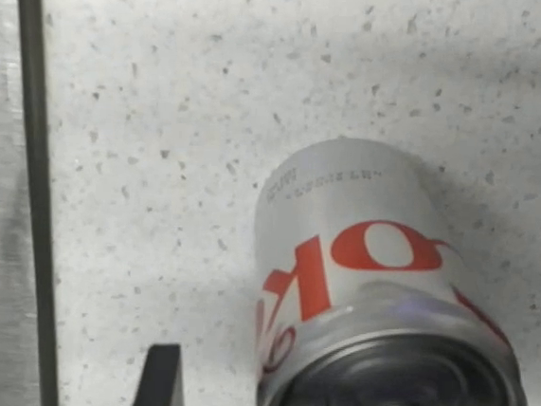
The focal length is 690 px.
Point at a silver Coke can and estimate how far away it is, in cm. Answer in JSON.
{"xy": [384, 326], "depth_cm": 13.1}
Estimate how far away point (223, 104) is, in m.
0.21
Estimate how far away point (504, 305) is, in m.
0.25
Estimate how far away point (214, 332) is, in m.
0.26
